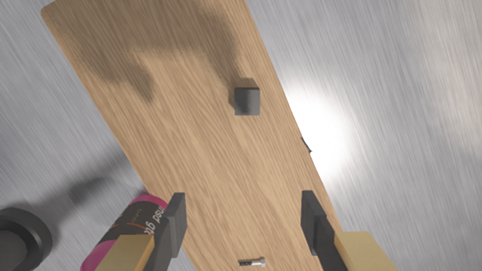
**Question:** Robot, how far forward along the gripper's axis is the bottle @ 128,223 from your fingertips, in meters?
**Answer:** 0.101 meters.

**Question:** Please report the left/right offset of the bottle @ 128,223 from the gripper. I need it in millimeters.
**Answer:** Left 121 millimeters.

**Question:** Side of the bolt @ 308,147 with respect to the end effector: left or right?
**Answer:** Right.

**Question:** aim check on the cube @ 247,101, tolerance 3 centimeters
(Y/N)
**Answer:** N.

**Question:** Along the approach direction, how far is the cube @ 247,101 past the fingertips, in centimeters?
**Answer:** 13.0 centimeters.

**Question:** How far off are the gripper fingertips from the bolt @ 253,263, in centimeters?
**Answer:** 23.0 centimeters.

